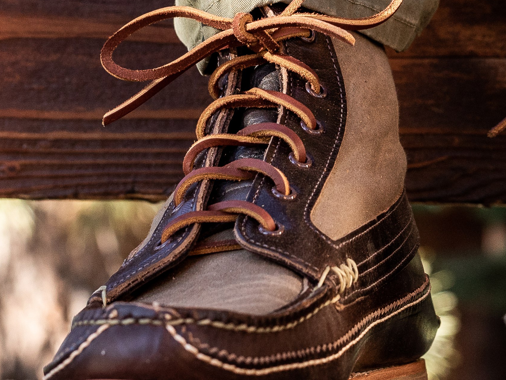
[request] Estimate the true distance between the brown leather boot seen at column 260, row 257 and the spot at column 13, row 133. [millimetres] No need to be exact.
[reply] I get 358 millimetres.
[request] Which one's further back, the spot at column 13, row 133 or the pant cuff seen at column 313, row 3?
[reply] The farther one is the spot at column 13, row 133.
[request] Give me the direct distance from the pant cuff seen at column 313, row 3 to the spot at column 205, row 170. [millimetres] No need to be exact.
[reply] The distance is about 104 millimetres.
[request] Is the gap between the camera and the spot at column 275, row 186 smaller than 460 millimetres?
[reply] No.
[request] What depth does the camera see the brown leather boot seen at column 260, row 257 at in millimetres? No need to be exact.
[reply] Depth: 887 millimetres.
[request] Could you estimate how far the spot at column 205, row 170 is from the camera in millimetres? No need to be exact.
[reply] Close to 913 millimetres.
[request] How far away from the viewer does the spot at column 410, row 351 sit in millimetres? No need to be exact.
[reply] Maybe 970 millimetres.
